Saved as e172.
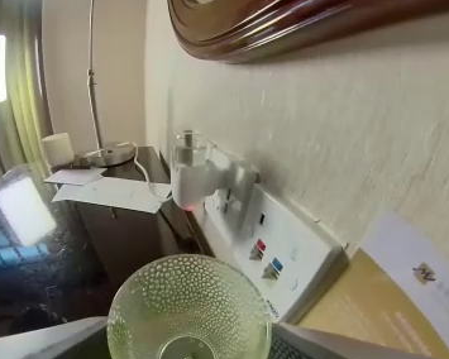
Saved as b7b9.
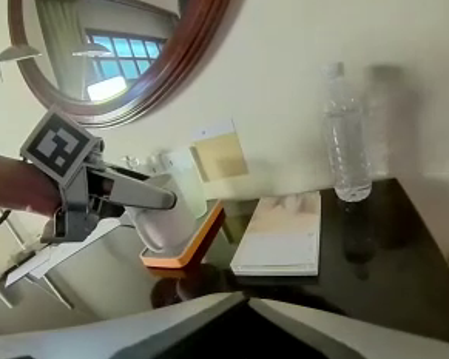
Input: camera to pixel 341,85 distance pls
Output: 29.9cm
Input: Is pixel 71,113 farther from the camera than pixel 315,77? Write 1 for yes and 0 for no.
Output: 1
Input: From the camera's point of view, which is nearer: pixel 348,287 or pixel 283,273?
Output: pixel 348,287
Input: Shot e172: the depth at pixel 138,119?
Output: 117.9cm
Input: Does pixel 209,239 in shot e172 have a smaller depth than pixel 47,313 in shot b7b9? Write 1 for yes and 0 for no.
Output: 1
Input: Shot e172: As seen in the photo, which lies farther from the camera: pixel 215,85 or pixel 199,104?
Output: pixel 199,104
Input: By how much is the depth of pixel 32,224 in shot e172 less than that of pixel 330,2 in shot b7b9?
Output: 5.6cm
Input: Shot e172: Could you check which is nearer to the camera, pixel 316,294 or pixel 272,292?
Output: pixel 316,294
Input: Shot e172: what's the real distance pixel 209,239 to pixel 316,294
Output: 19.2cm
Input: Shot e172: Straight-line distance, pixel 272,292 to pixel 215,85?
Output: 24.3cm
